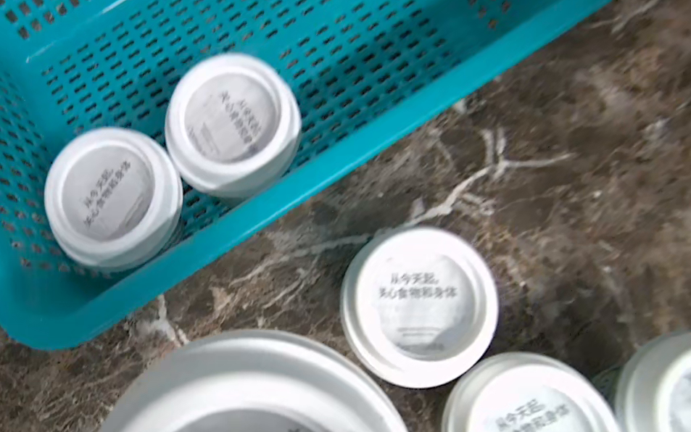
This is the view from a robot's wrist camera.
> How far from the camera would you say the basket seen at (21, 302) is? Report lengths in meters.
Somewhere near 0.190 meters.
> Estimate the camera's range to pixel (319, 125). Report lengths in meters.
Its depth is about 0.339 meters.
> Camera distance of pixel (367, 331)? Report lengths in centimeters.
The depth is 22.6 centimeters.
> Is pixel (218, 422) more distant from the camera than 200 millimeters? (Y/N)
N.
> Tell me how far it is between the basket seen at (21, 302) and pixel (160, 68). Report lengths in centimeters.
The distance is about 20.3 centimeters.
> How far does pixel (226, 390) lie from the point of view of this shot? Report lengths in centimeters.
The depth is 8.7 centimeters.
